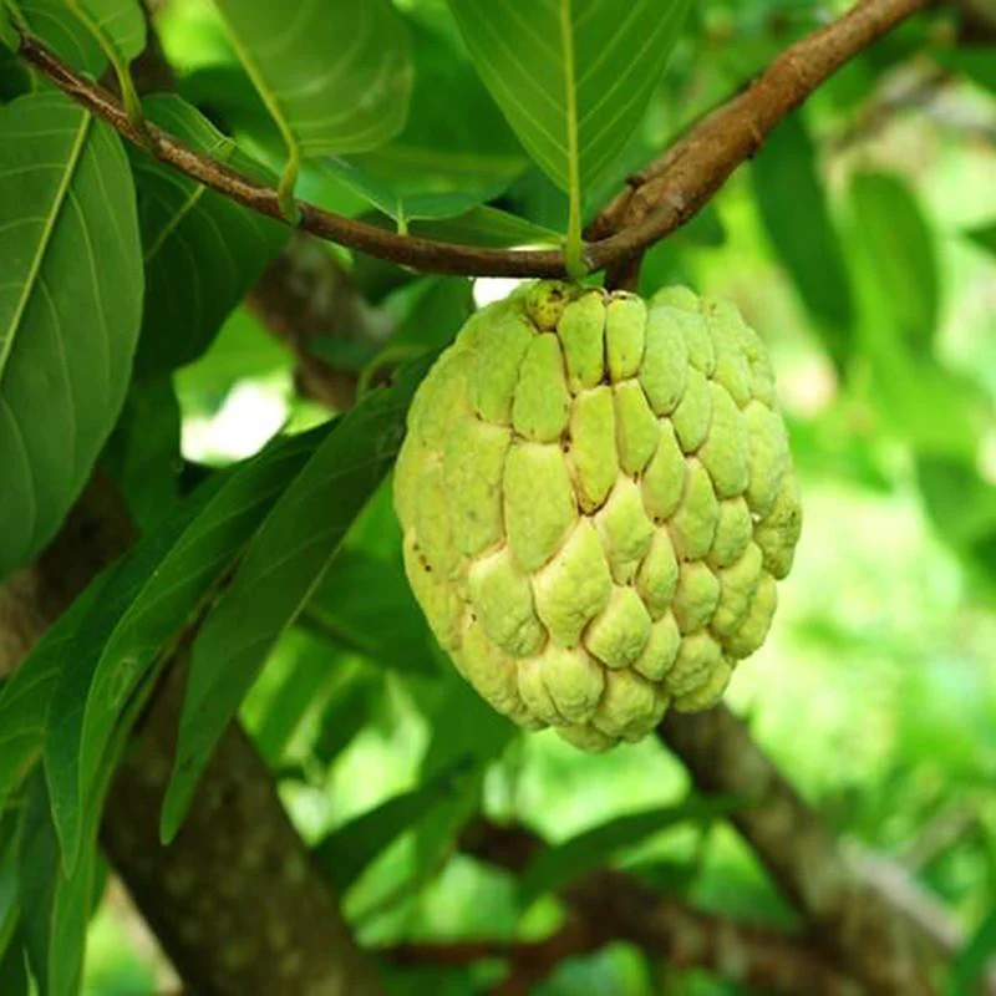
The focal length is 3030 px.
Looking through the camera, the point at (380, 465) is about 61.1 cm away.
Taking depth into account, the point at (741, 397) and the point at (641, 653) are 5.2 cm apart.
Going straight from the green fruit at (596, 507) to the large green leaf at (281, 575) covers 8.0 cm.
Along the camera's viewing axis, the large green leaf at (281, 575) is 60.6 cm out.
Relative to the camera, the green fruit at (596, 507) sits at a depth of 55.7 cm.
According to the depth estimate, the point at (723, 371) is 57.2 cm from the camera.
